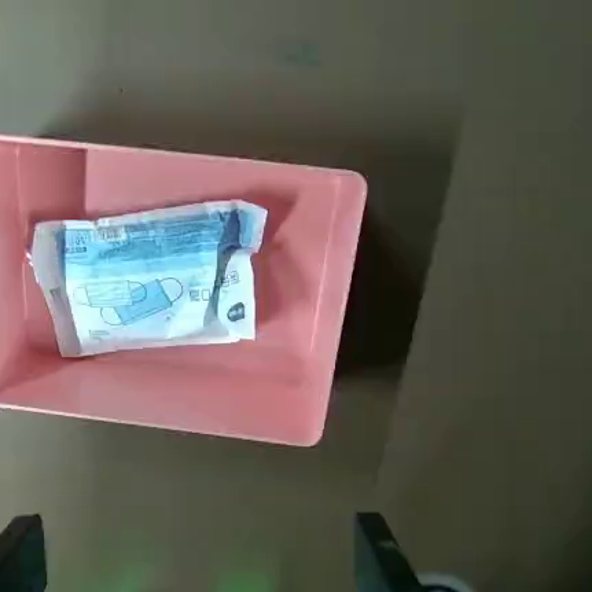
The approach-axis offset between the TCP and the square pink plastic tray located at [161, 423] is 32 centimeters.
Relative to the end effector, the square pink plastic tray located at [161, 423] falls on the left.
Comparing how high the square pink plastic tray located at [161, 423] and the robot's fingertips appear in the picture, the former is higher.
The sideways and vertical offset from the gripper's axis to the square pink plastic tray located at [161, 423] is 6 centimeters to the left and 7 centimeters down.
